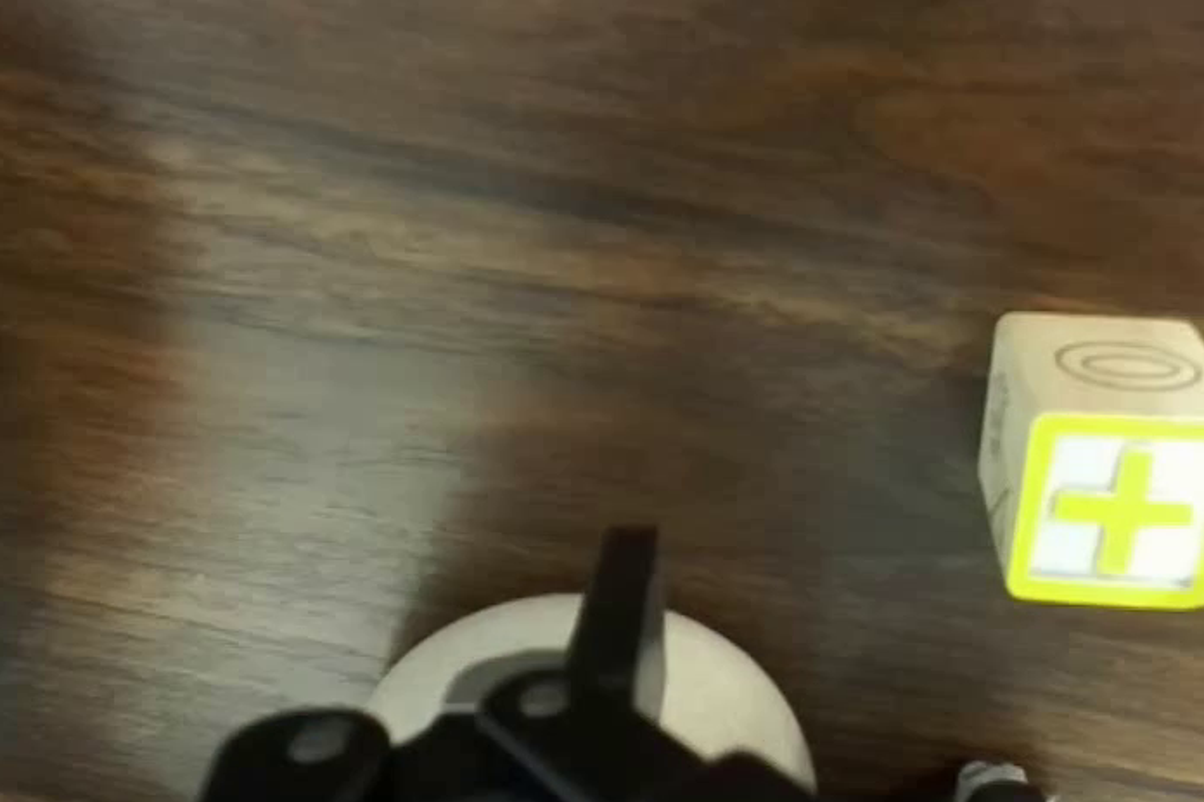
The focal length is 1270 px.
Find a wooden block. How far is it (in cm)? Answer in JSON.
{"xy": [1121, 426], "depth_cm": 15.9}
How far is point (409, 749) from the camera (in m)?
0.115
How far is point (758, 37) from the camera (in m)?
0.165
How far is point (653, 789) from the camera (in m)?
0.095
